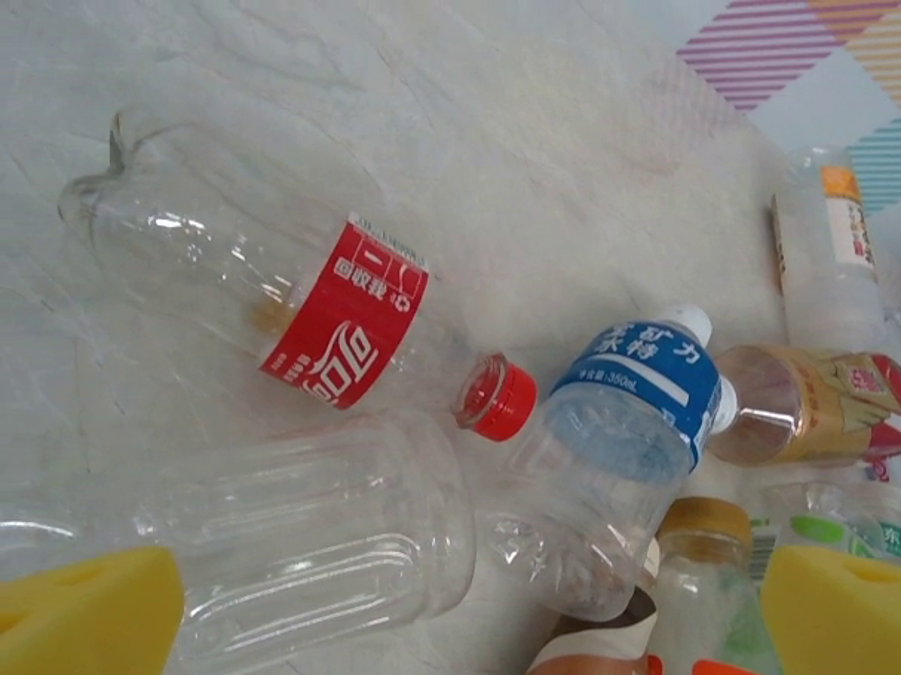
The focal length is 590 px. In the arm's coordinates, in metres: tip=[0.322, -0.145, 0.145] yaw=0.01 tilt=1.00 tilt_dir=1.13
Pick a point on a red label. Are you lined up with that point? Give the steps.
Red label: at (348, 330)
Going straight down, the gripper lands at: (254, 592)
Gap right in the image ≈ 0.002 m
Gap up in the image ≈ 0.072 m
Image right, in the arm's axes = (cos(yaw), sin(yaw)) = (cos(0.01), sin(0.01)) = (1.000, 0.010)
Image up, in the arm's axes = (-sin(yaw), cos(yaw)) = (-0.010, 1.000)
Move = gap right * image right + gap up * image up = 0.002 * (1.000, 0.010) + 0.072 * (-0.010, 1.000) = (0.001, 0.072) m
New position = tip + move = (0.322, -0.145) + (0.001, 0.072) = (0.323, -0.073) m
Distance to move = sqrt(0.001^2 + 0.072^2) = 0.072 m
Lined up (within 0.02 m)? 0.072 >= 0.02, so no
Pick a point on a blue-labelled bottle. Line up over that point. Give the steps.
Blue-labelled bottle: at (601, 460)
Going straight down, the gripper lands at: (254, 592)
Gap right in the image ≈ 0.104 m
Gap up in the image ≈ 0.045 m
Image right, in the arm's axes = (cos(yaw), sin(yaw)) = (cos(0.01), sin(0.01)) = (1.000, 0.010)
Image up, in the arm's axes = (-sin(yaw), cos(yaw)) = (-0.010, 1.000)
Move = gap right * image right + gap up * image up = 0.104 * (1.000, 0.010) + 0.045 * (-0.010, 1.000) = (0.104, 0.046) m
New position = tip + move = (0.322, -0.145) + (0.104, 0.046) = (0.426, -0.099) m
Distance to move = sqrt(0.104^2 + 0.046^2) = 0.114 m
Lined up to begin with (within 0.02 m)? 0.114 >= 0.02, so no
